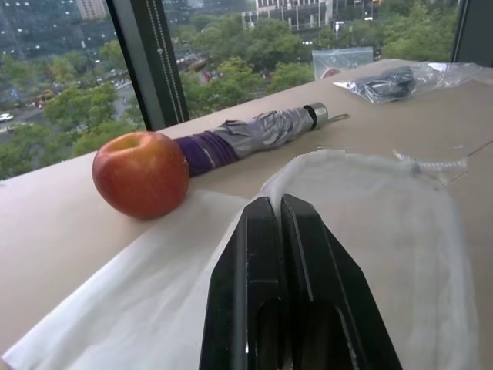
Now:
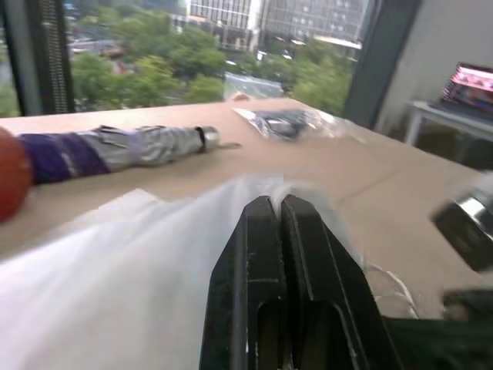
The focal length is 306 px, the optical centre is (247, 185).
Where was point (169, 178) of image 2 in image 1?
[292, 156]
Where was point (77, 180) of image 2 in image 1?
[216, 170]
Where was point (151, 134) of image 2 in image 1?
[268, 120]
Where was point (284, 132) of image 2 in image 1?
[392, 93]
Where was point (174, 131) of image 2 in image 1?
[287, 113]
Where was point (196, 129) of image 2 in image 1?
[305, 108]
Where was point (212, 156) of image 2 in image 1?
[324, 131]
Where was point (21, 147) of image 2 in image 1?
[179, 147]
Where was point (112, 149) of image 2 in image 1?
[240, 138]
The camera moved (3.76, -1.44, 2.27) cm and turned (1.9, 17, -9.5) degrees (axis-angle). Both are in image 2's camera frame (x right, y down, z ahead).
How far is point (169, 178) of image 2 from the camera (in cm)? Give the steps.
In image 1: (292, 156)
Lens distortion: small
With the camera's turn undone = (292, 156) rotated by (-1.9, -17, 9.5) degrees = (204, 167)
Parallax in x = 204 − 169 = 35 px
Pixels from centre = 204 − 247 = -43 px
Depth = (focal length × move right − pixels from centre × move ahead) ÷ parallax = (306 × 3.76 − (-43) × 2.27) ÷ 35 = (1150.56 − (-97.61)) ÷ 35 = 1248.17 ÷ 35 = 35.7 cm
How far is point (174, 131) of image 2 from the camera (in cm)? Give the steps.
In image 1: (287, 113)
Lens distortion: small
With the camera's turn undone = (287, 113) rotated by (-1.9, -17, 9.5) degrees = (206, 124)
Parallax in x = 206 − 174 = 32 px
Pixels from centre = 206 − 247 = -41 px
Depth = (focal length × move right − pixels from centre × move ahead) ÷ parallax = (306 × 3.76 − (-41) × 2.27) ÷ 32 = (1150.56 − (-93.07)) ÷ 32 = 1243.63 ÷ 32 = 38.9 cm
